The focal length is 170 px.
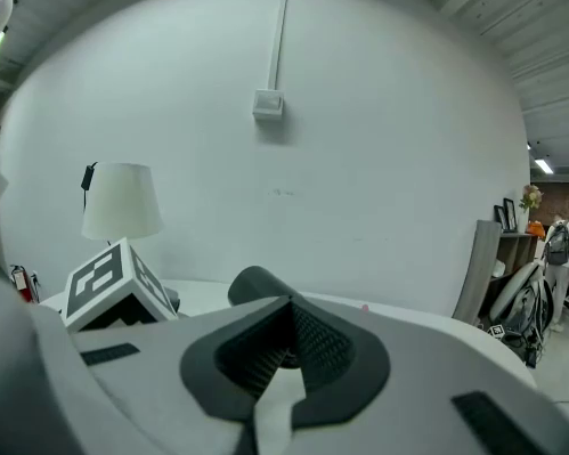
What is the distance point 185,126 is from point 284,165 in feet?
1.143

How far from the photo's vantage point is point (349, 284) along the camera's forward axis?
0.568 metres

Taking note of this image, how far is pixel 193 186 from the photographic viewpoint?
488 mm

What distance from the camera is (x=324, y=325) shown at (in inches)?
3.08

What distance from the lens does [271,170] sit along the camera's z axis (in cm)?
48.9

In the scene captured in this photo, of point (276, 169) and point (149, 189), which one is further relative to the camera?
point (276, 169)

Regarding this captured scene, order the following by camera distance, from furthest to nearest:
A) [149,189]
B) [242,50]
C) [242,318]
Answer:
[242,50] → [149,189] → [242,318]

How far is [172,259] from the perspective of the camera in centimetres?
53.0

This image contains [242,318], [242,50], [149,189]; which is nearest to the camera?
[242,318]

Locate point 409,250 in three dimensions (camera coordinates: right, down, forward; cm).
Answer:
(46.3, 9.4, 55.7)

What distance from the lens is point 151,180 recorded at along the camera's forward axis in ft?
1.178

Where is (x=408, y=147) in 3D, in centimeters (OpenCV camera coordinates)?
(43.9, -27.2, 48.5)

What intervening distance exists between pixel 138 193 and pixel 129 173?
0.162 ft

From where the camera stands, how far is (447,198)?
1.727 feet

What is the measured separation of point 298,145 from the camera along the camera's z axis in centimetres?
47.6

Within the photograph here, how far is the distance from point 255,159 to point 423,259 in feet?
2.366

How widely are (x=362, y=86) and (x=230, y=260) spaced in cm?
73.1

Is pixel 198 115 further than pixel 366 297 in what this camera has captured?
No

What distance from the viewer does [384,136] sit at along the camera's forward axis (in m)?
0.476

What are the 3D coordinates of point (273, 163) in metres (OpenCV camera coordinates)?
(-0.034, -0.188, 0.485)

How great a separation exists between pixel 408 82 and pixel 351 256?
698mm

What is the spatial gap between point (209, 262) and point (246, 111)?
0.494 metres

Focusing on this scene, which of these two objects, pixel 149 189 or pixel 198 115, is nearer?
pixel 149 189
